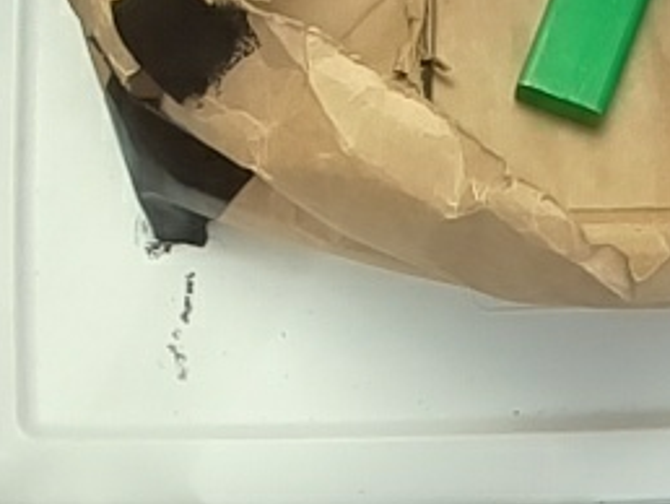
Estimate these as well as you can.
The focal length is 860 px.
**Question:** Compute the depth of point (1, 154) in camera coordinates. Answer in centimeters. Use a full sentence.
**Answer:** The estimated depth of point (1, 154) from the camera is 30.5cm.

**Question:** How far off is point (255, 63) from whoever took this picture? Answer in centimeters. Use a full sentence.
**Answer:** Point (255, 63) lies at roughly 17.6cm from the camera.

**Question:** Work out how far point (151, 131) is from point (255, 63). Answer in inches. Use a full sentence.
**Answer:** Measured in 3D, the distance from point (151, 131) to point (255, 63) is 2.1in.

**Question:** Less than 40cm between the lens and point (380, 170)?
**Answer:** yes

